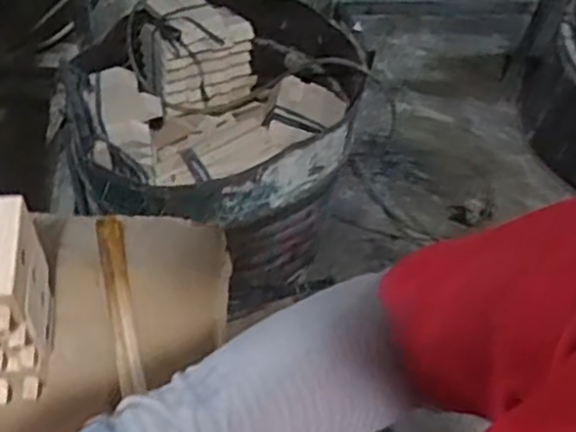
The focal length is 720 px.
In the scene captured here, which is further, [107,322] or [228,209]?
[228,209]

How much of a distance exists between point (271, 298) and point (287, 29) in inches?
23.42

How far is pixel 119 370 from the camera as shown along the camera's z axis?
60.3cm

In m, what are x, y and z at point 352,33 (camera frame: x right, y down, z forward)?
(0.128, -0.370, 1.464)

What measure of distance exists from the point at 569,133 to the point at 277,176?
2.571 ft

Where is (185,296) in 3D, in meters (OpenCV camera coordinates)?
(-0.096, 0.075, 0.664)

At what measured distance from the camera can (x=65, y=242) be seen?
0.696m

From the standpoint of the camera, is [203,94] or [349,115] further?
[203,94]

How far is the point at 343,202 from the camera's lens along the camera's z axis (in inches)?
67.86

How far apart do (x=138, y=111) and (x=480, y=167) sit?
95.2 cm

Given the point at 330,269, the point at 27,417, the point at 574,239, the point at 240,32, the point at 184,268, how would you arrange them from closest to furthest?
the point at 574,239 → the point at 27,417 → the point at 184,268 → the point at 240,32 → the point at 330,269

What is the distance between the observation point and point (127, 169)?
1336 millimetres

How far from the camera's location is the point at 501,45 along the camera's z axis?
2.050 m

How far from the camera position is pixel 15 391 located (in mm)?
576

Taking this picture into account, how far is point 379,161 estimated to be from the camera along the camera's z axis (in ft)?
5.968

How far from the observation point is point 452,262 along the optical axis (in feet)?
1.183

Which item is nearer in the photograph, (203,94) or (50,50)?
(203,94)

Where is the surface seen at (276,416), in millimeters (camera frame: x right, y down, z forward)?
(-6, 89, 327)

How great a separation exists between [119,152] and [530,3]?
3.675 ft

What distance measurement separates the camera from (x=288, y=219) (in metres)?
1.457

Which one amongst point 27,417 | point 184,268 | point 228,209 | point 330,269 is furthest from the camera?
point 330,269

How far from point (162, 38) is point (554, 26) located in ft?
3.444

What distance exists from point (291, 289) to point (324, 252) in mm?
111
